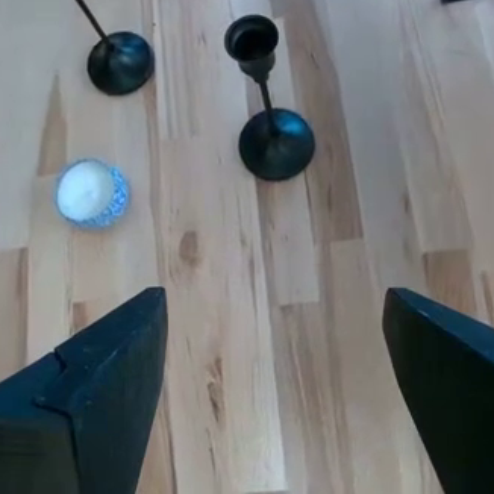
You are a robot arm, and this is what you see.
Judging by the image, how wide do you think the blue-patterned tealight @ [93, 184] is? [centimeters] 6.5 cm.
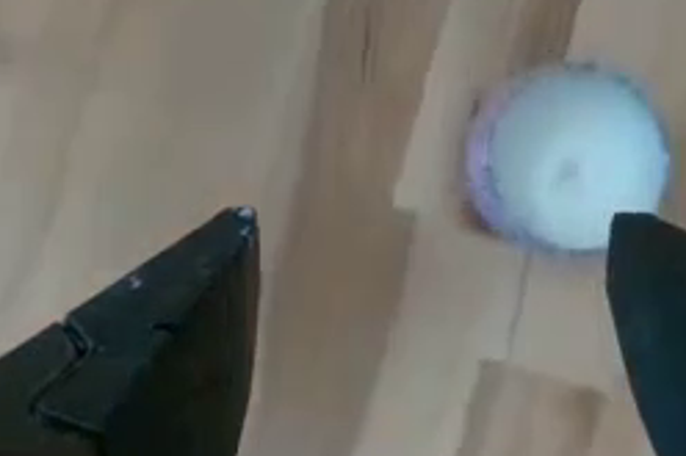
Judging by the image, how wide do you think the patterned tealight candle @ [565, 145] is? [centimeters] 6.2 cm.
